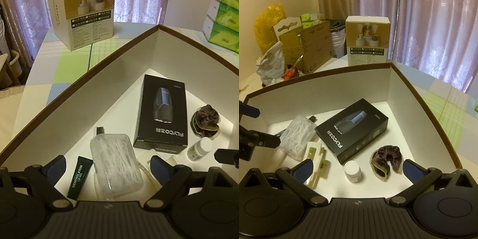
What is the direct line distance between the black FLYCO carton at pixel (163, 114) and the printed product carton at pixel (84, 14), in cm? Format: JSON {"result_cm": 27.8}
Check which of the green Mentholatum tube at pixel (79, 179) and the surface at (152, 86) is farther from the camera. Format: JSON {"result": "surface at (152, 86)"}
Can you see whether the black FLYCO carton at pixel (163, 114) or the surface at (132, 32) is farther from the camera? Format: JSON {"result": "surface at (132, 32)"}
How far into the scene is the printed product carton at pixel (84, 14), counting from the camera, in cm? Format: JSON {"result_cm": 30.0}
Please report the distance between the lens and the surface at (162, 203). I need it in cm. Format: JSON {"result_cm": 6.1}
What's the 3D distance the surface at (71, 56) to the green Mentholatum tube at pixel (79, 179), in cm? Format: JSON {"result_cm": 28.9}
